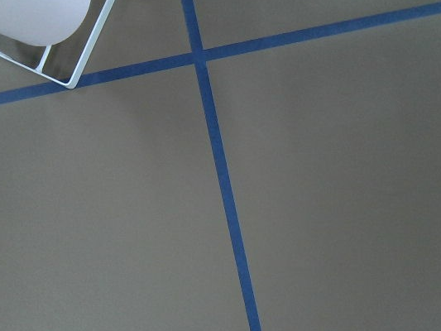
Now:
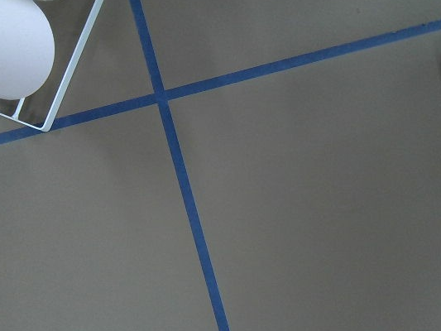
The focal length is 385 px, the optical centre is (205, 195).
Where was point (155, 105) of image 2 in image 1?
[192, 66]
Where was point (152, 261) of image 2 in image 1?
[179, 235]
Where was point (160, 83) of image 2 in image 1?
[198, 42]
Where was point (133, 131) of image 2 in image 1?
[166, 94]
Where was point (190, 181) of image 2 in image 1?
[225, 152]
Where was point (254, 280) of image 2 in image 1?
[287, 262]
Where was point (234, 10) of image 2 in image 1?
out of view
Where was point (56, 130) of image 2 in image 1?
[82, 87]
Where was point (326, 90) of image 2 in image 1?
[380, 60]
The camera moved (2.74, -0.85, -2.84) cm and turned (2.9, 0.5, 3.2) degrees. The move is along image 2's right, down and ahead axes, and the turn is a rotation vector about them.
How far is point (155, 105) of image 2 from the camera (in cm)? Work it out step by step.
Match in image 1: (192, 66)
Lens distortion: small
With the camera's turn undone = (192, 66) rotated by (-2.9, -0.5, -3.2) degrees = (182, 88)
Disparity in x = 182 - 155 = 27 px
Pixels from centre = 182 - 205 = -23 px
Depth = (focal length * move right - pixels from centre * move ahead) / disparity = (385 * 2.74 - (-23) * (-2.84)) / 27 = (1054.9 - 65.32) / 27 = 989.58 / 27 = 36.7 cm
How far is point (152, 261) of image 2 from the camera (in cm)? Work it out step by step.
Match in image 1: (179, 235)
Lens distortion: small
With the camera's turn undone = (179, 235) rotated by (-2.9, -0.5, -3.2) degrees = (178, 256)
Disparity in x = 178 - 152 = 26 px
Pixels from centre = 178 - 205 = -27 px
Depth = (focal length * move right - pixels from centre * move ahead) / disparity = (385 * 2.74 - (-27) * (-2.84)) / 26 = (1054.9 - 76.68) / 26 = 978.22 / 26 = 37.6 cm
